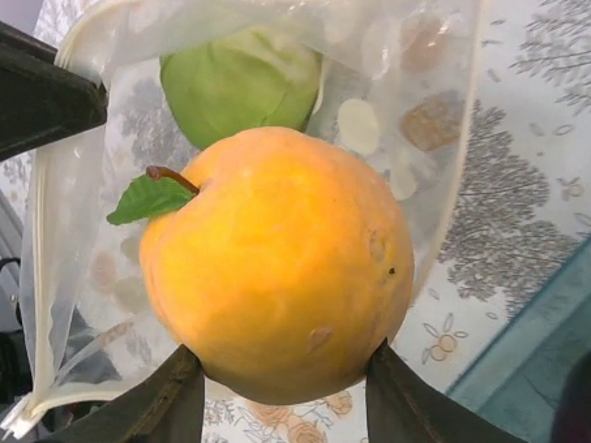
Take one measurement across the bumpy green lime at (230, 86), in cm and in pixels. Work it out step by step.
Physical size ≈ 8.8 cm
Endpoints: (165, 99), (319, 70)
Size in pixels = √((319 - 165)² + (99 - 70)²) = 157 px
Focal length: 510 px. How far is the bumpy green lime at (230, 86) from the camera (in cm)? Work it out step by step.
Depth = focal length × physical size / size in pixels = 510 × 8.8 / 157 = 28.6 cm
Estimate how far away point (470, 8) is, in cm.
26.3
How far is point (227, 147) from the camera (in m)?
0.133
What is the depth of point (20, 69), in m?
0.138
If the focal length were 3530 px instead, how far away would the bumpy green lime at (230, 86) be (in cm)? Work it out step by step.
Depth = focal length × physical size / size in pixels = 3530 × 8.8 / 157 = 197.9 cm
